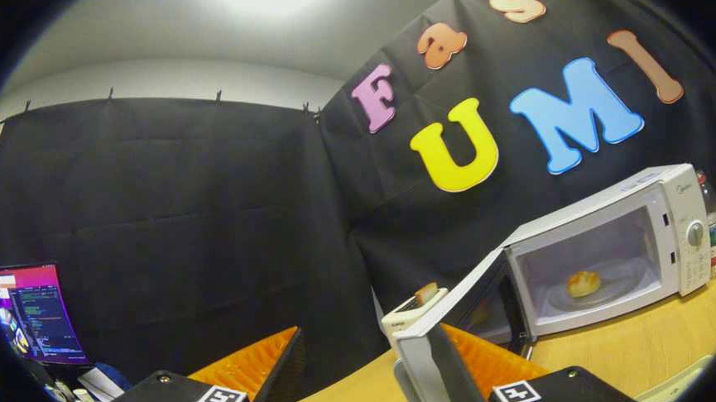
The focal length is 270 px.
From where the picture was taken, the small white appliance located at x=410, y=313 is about 0.501 m away.
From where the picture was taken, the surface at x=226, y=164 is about 0.970 m away.
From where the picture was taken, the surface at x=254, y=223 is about 0.934 m away.
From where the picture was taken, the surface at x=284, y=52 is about 1.920 m away.
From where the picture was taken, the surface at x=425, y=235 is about 0.953 m away.
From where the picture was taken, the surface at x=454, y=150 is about 0.855 m away.
